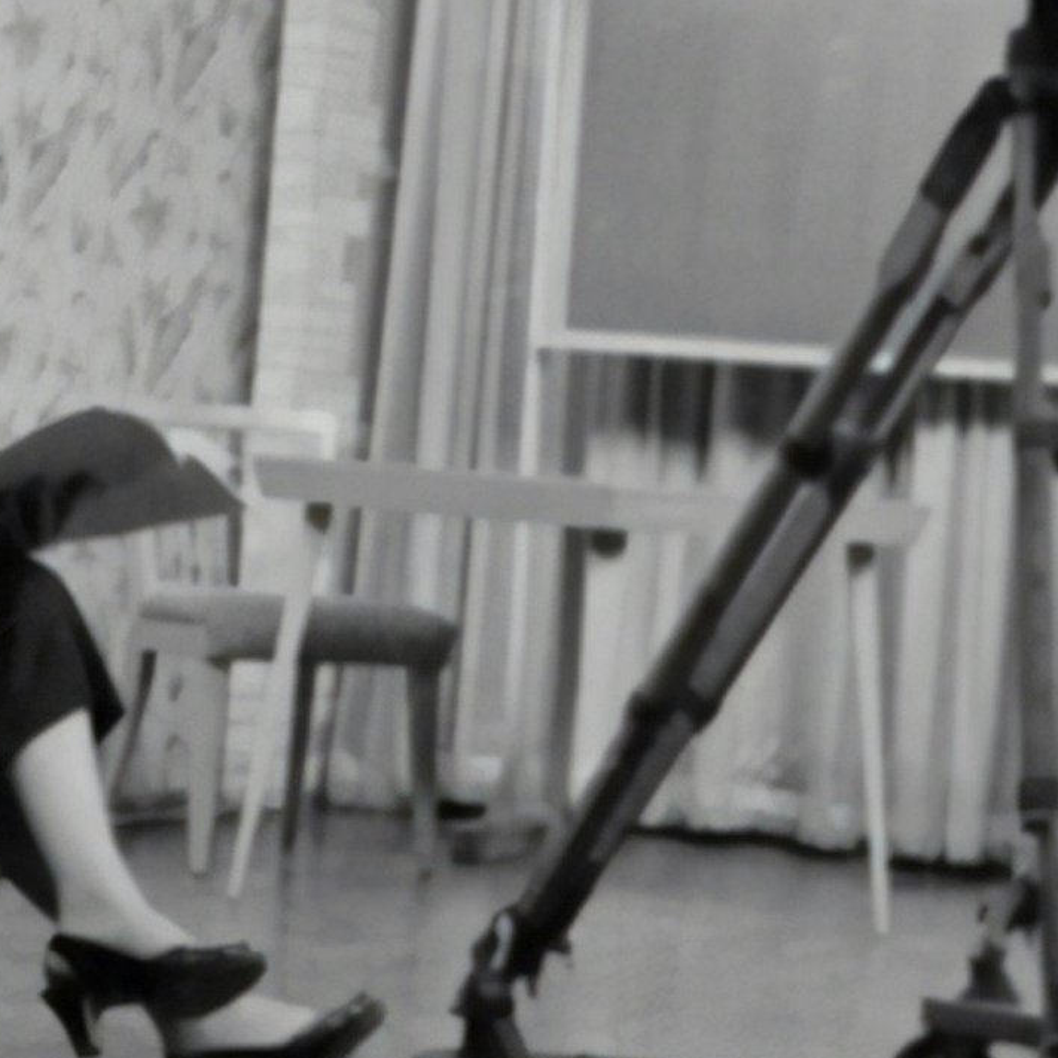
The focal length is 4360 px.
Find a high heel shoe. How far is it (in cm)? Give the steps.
Location: (140, 981)
Endpoints: (40, 991), (267, 969)
Size in pixels = sqrt((267 - 40)**2 + (991 - 969)**2) = 228 px
Actual size ~ 22.0 cm
Distance = focal length * actual size / size in pixels = 4360 * 22.0 / 228 = 420.7 cm
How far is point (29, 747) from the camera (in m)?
4.247
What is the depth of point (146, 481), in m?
4.185
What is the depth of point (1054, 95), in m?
3.477
